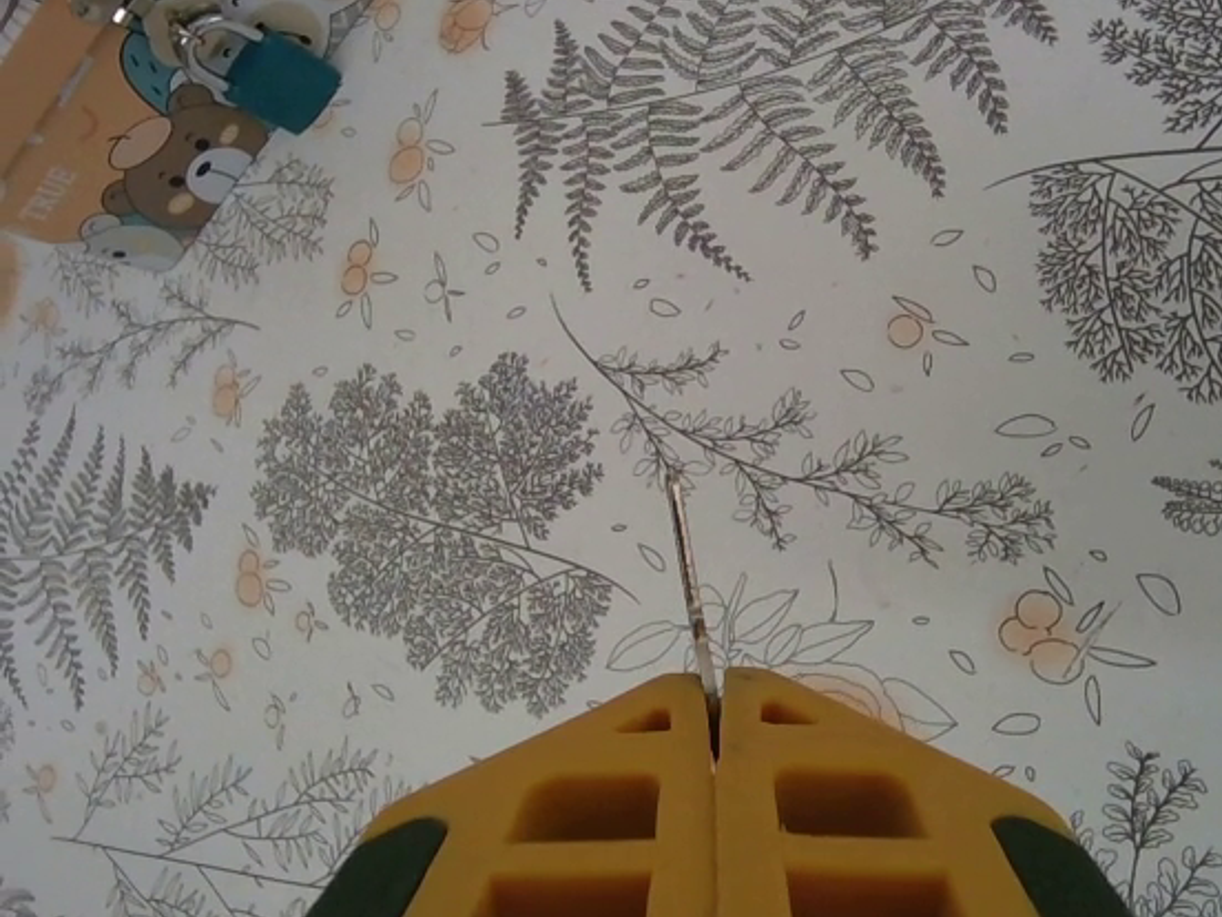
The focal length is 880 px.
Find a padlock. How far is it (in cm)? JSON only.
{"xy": [277, 80], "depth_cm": 25.8}
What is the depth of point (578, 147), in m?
0.229
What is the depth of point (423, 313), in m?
0.244
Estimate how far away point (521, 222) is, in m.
0.233
